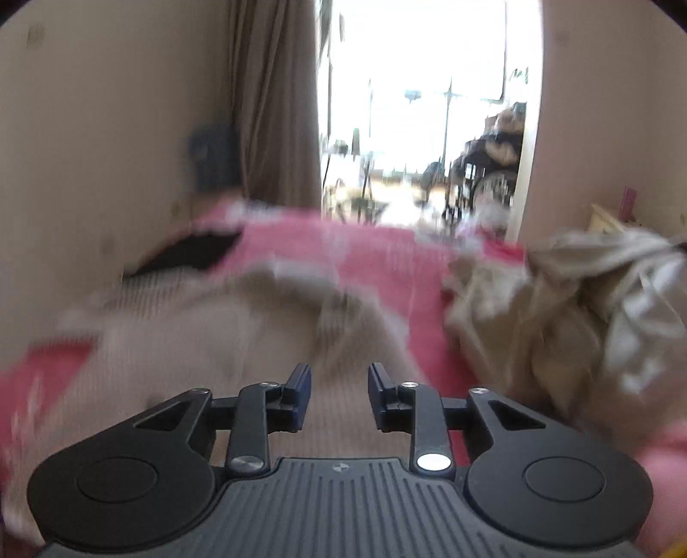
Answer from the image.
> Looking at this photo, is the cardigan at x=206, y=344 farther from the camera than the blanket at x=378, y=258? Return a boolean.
false
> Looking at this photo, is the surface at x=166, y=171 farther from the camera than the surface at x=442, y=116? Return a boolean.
false
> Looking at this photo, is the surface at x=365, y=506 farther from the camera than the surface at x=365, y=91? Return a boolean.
false
